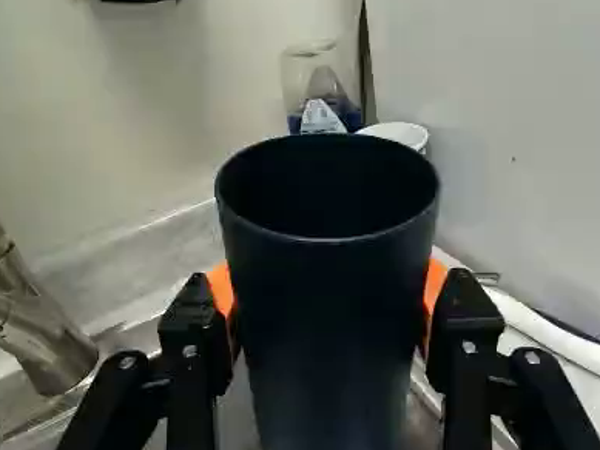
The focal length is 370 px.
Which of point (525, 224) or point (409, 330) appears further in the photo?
point (525, 224)

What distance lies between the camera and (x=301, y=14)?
0.42 meters

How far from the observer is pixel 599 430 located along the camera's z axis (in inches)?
10.06

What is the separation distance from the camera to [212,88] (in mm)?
420

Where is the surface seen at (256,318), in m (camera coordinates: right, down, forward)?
(-0.012, 0.026, 0.110)

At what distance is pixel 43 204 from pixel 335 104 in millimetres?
333

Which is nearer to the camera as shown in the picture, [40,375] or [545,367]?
[545,367]

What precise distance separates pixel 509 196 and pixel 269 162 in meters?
0.25

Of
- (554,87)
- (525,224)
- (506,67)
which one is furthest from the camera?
(525,224)

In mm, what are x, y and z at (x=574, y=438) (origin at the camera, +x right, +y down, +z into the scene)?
(72, 56, 95)

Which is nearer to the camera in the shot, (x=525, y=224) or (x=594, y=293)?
(x=594, y=293)

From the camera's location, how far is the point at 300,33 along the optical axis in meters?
0.43

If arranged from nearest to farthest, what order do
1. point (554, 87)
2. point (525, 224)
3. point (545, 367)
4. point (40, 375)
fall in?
point (545, 367) < point (554, 87) < point (525, 224) < point (40, 375)

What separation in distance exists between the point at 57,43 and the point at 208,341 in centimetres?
35.9

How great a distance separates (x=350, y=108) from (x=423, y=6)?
0.435ft

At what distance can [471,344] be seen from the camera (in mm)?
122

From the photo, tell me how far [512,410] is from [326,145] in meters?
0.12

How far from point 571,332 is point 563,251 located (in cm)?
6.5

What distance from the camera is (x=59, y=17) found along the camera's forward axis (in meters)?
0.34

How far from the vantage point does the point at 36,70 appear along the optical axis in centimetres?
34.8

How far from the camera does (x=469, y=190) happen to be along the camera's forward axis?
357mm

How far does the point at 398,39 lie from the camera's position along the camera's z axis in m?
0.36

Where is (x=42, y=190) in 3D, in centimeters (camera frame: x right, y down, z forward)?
(-26.8, -3.8, 40.1)
